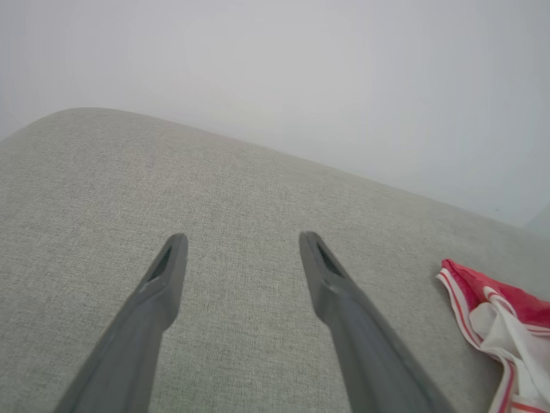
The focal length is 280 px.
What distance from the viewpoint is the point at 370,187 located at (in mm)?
413

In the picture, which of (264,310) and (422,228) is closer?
(264,310)

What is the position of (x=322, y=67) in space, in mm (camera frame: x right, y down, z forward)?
(83, -247, 505)

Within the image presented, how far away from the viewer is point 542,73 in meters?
0.531

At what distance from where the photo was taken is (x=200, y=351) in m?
0.173

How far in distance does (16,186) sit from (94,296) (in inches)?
5.87

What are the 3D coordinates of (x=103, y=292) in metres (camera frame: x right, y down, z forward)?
(-0.115, 0.058, 0.179)

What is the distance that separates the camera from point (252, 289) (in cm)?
21.5

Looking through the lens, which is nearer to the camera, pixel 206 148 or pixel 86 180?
pixel 86 180

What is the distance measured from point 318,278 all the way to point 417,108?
1.906ft

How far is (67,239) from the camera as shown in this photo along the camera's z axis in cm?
20.0

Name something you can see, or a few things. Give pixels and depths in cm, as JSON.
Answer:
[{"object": "garment", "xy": [510, 335], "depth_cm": 22.4}]

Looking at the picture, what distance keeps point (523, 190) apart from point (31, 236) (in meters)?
0.909

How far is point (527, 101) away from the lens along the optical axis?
0.564m

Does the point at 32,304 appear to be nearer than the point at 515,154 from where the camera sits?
Yes

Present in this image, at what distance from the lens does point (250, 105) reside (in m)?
0.535

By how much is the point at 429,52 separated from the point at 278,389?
0.564m

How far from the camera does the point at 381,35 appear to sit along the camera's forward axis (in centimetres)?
47.8
